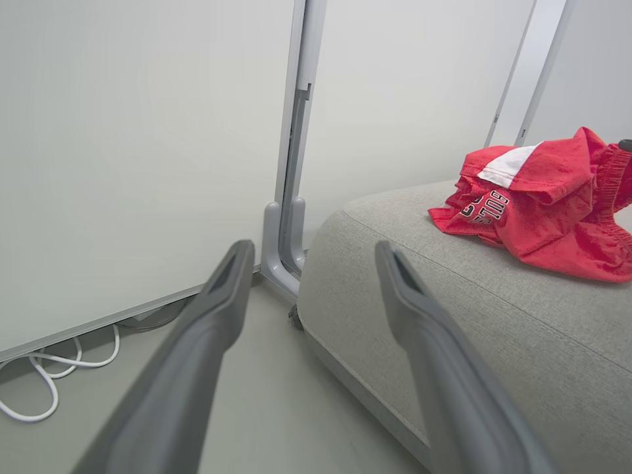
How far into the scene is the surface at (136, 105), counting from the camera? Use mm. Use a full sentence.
The camera is separated from the surface at (136, 105) by 469 mm.

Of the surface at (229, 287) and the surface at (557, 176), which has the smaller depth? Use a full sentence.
In the comparison between the surface at (229, 287) and the surface at (557, 176), the closer to the camera is the surface at (229, 287).

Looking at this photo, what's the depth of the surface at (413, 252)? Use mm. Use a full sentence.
The camera sees the surface at (413, 252) at a depth of 403 mm.

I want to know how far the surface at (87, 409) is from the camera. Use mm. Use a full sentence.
The distance from the camera to the surface at (87, 409) comes out to 508 mm.

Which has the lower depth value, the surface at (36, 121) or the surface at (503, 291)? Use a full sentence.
Between the surface at (36, 121) and the surface at (503, 291), the one that comes first in depth is the surface at (503, 291).

